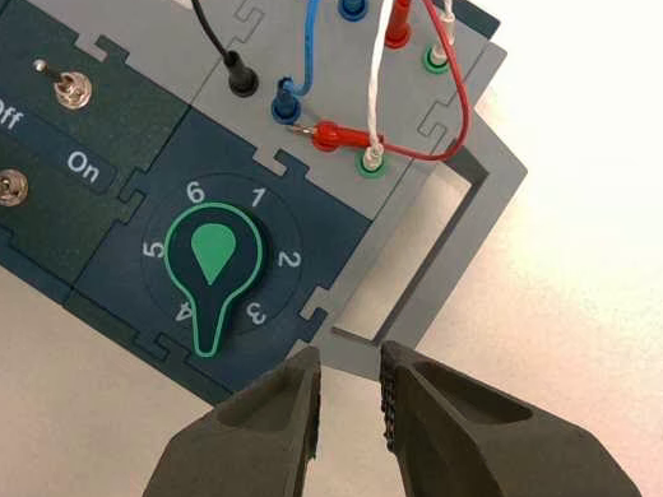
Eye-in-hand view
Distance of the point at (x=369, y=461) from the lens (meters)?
Approx. 0.325 metres.
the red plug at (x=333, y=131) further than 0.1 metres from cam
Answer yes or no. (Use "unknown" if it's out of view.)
Yes.
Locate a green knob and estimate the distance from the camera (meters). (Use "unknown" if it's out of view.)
(x=213, y=252), 0.227 metres
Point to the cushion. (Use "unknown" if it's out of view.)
unknown
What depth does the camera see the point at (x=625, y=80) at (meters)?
Approx. 0.346 metres.
